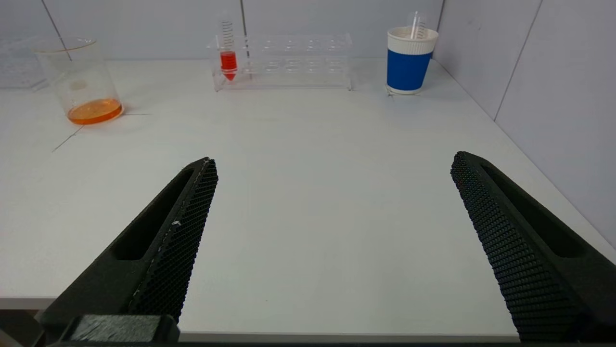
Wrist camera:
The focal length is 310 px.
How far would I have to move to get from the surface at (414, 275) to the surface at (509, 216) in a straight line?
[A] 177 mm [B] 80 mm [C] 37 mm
A
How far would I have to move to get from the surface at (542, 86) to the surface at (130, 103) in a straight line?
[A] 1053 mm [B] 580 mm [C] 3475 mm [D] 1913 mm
B
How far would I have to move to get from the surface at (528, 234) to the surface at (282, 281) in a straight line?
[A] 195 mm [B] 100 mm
A
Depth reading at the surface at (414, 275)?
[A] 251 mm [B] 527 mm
A
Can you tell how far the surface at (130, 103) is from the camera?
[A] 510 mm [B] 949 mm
A
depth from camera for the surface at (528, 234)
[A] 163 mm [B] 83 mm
B
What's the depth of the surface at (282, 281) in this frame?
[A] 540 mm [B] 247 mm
B
